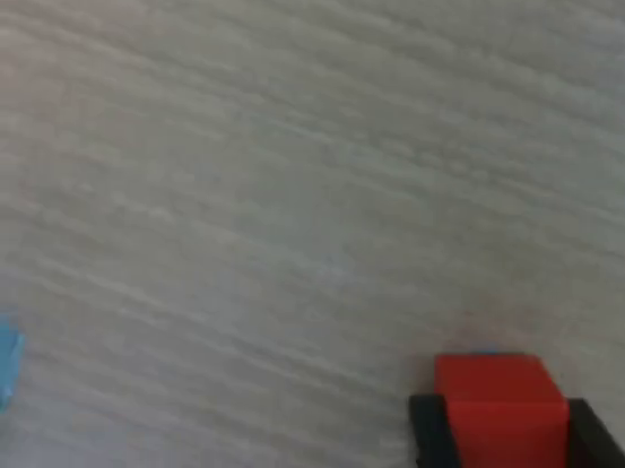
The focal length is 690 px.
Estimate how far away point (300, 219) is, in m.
0.167
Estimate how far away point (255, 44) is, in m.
0.159
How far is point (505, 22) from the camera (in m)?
0.158
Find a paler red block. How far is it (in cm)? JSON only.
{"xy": [509, 416], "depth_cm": 14.3}
